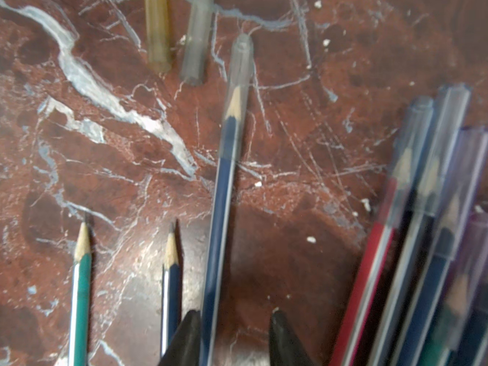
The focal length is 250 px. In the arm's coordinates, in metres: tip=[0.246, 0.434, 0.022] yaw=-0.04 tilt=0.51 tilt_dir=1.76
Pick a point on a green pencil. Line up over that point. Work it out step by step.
Green pencil: at (81, 254)
Spot straight below the gripper: (238, 308)
Offset right in the picture ≈ -0.069 m
Offset up in the picture ≈ 0.019 m
Picture right, in the arm's axes = (cos(yaw), sin(yaw)) = (cos(-0.04), sin(-0.04)) = (0.999, -0.040)
Picture up, in the arm's axes = (-sin(yaw), cos(yaw)) = (0.040, 0.999)
Move = offset right × picture right + offset up × picture up = -0.069 × (0.999, -0.040) + 0.019 × (0.040, 0.999) = (-0.068, 0.022) m
Goal = tip + move = (0.246, 0.434) + (-0.068, 0.022) = (0.178, 0.456) m
Length of the move = √((-0.068)² + 0.022²) = 0.071 m
Lined up before the move (within 0.02 m)? 0.071 ≥ 0.02, so no
